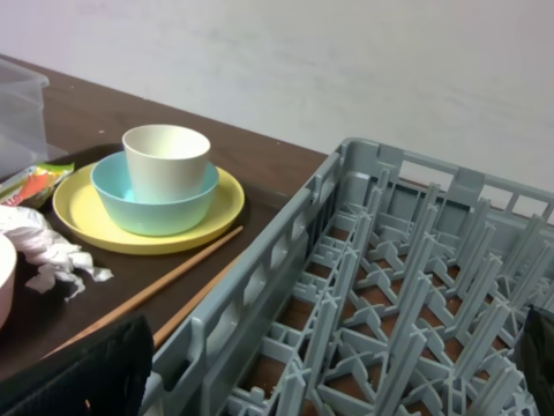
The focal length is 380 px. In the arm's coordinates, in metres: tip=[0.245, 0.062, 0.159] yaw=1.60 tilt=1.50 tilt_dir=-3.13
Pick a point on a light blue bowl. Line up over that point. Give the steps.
Light blue bowl: pixel (162, 218)
Going straight down, the gripper lands: below the image
Error right in the image: about -0.138 m
Error up in the image: about 0.233 m
Image right, in the arm's axes = (cos(yaw), sin(yaw)) = (cos(1.60), sin(1.60)) = (-0.029, 1.000)
Image up, in the arm's axes = (-sin(yaw), cos(yaw)) = (-1.000, -0.029)
Move = error right * image right + error up * image up = -0.138 * (-0.029, 1.000) + 0.233 * (-1.000, -0.029) = (-0.229, -0.145) m
Goal = tip + move = (0.245, 0.062) + (-0.229, -0.145) = (0.016, -0.083) m
Length of the move = sqrt((-0.229)^2 + (-0.145)^2) = 0.271 m
Lined up to begin with (within 0.02 m)? 0.271 >= 0.02, so no
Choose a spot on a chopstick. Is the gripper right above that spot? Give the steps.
Chopstick: pixel (136, 301)
Going straight down, the gripper lands: below the image
Error right in the image: about -0.129 m
Error up in the image: about 0.155 m
Image right, in the arm's axes = (cos(yaw), sin(yaw)) = (cos(1.60), sin(1.60)) = (-0.029, 1.000)
Image up, in the arm's axes = (-sin(yaw), cos(yaw)) = (-1.000, -0.029)
Move = error right * image right + error up * image up = -0.129 * (-0.029, 1.000) + 0.155 * (-1.000, -0.029) = (-0.151, -0.133) m
Goal = tip + move = (0.245, 0.062) + (-0.151, -0.133) = (0.094, -0.071) m
Length of the move = sqrt((-0.151)^2 + (-0.133)^2) = 0.201 m
Lined up (within 0.02 m)? 0.201 >= 0.02, so no
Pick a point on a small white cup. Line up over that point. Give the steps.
Small white cup: pixel (166, 168)
Going straight down, the gripper lands: below the image
Error right in the image: about -0.134 m
Error up in the image: about 0.239 m
Image right, in the arm's axes = (cos(yaw), sin(yaw)) = (cos(1.60), sin(1.60)) = (-0.029, 1.000)
Image up, in the arm's axes = (-sin(yaw), cos(yaw)) = (-1.000, -0.029)
Move = error right * image right + error up * image up = -0.134 * (-0.029, 1.000) + 0.239 * (-1.000, -0.029) = (-0.235, -0.141) m
Goal = tip + move = (0.245, 0.062) + (-0.235, -0.141) = (0.010, -0.079) m
Length of the move = sqrt((-0.235)^2 + (-0.141)^2) = 0.274 m
Lined up to begin with (within 0.02 m)? 0.274 >= 0.02, so no
